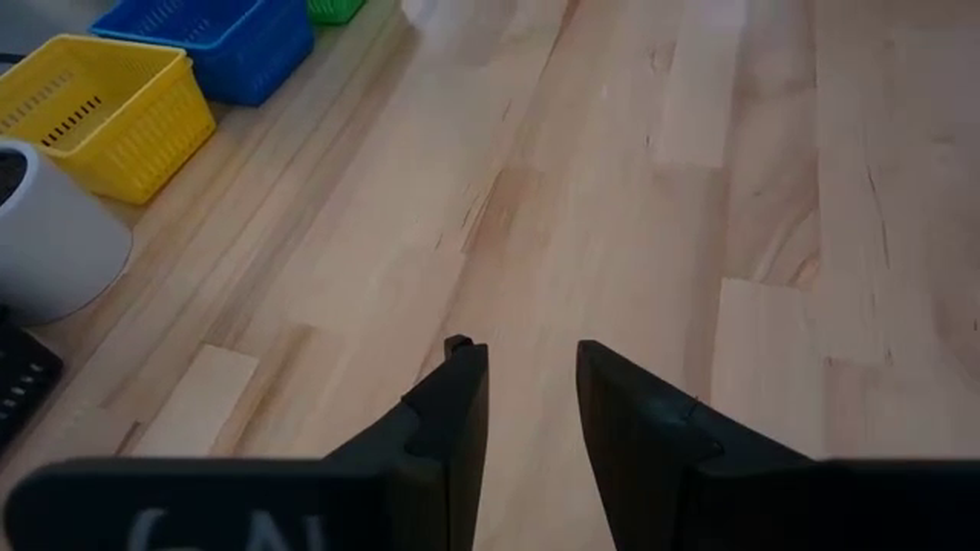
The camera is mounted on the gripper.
end effector advance needed to reach the blue basket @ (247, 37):
0.33 m
fingertip-to-white pot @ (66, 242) lateral offset:
left by 0.27 m
forward fingertip travel left to the white pot:
0.19 m
sideways move to the blue basket:
left by 0.21 m
